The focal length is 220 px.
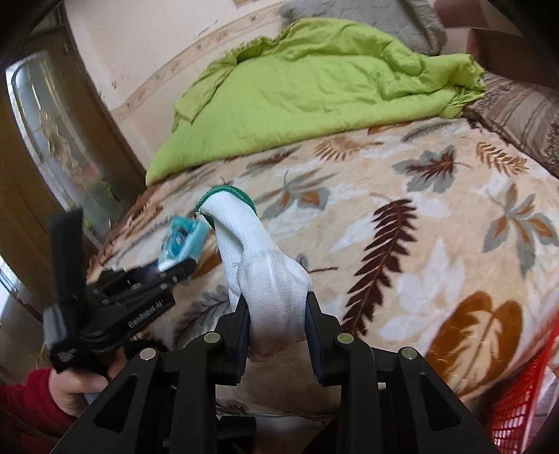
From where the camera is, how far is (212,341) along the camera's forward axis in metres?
0.072

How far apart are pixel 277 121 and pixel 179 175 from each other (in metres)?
0.436

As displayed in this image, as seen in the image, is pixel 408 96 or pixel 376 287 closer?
pixel 376 287

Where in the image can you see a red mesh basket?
[517, 401]

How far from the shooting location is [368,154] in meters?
0.364

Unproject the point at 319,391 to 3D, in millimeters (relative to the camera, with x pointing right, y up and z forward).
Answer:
(37, -128, 148)

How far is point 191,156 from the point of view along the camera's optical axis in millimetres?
661

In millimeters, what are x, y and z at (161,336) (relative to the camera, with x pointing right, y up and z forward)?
(-157, -131, 246)

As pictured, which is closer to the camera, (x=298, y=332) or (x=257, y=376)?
(x=298, y=332)

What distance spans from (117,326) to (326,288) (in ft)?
0.598

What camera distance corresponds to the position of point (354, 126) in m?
0.466

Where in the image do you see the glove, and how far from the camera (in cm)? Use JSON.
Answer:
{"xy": [265, 272], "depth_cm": 10.7}

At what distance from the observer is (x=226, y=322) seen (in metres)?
0.089

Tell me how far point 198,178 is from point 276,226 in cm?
43.8

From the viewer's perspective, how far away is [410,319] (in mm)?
146

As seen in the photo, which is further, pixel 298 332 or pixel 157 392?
pixel 298 332

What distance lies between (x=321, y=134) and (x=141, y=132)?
45.90 inches

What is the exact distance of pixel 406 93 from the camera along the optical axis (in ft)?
1.340

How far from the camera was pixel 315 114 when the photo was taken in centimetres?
51.9
